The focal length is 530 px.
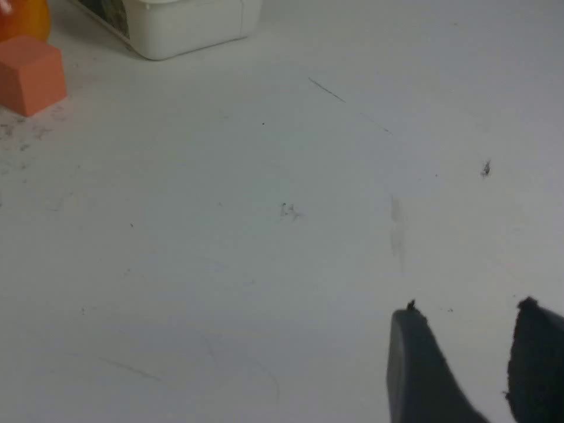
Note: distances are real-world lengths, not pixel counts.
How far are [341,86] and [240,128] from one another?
100 millimetres

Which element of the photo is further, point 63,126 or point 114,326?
point 63,126

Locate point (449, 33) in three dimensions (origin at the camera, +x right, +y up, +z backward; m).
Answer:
(0.154, 0.164, -0.501)

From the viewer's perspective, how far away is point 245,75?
1.334ft

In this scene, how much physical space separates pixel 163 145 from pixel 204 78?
0.294 feet

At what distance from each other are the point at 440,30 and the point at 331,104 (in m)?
0.183

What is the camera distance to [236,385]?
21.8 centimetres

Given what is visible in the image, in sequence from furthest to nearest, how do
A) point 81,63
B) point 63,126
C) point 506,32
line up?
1. point 506,32
2. point 81,63
3. point 63,126

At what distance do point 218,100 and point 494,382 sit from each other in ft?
0.821

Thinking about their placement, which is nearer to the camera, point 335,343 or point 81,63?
point 335,343

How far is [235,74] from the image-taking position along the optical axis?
40.7cm

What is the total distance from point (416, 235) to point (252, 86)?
0.176 metres

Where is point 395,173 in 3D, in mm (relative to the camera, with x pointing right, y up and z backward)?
(71, 24, -335)

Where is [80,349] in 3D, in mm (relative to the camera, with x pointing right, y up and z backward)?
(-85, -58, -221)

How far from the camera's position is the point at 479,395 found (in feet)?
0.743

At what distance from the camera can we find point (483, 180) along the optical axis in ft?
1.108

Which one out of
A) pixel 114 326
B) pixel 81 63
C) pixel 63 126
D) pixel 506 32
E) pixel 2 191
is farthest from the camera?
pixel 506 32

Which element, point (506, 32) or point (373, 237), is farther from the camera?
point (506, 32)

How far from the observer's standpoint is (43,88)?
12.88 inches

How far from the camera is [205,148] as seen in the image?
33.3 centimetres

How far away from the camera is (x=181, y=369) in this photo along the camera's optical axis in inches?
8.66

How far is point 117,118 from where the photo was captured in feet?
1.136
